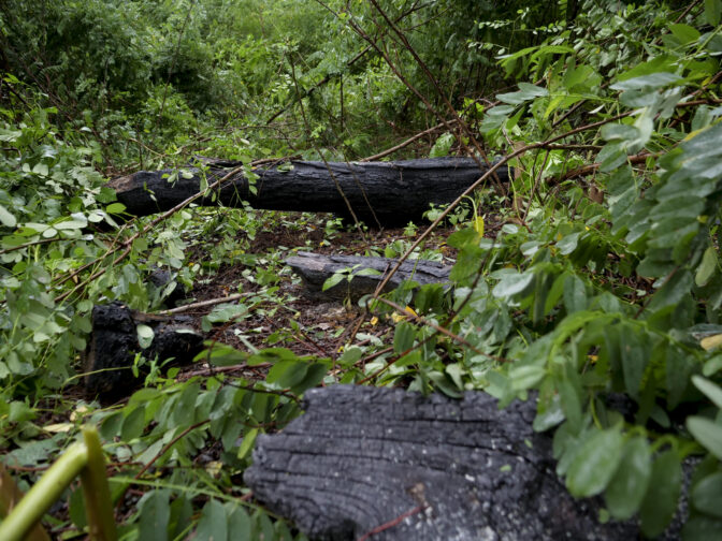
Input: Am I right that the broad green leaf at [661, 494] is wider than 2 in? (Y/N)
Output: N
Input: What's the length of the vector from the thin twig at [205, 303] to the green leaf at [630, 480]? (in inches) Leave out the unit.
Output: 42.8
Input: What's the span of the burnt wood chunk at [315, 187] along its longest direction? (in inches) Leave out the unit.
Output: 54.2
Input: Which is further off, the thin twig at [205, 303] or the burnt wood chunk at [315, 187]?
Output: burnt wood chunk
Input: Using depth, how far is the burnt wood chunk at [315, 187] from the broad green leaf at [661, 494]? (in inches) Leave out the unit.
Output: 61.0
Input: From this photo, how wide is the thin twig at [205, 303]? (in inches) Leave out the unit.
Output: 0.5
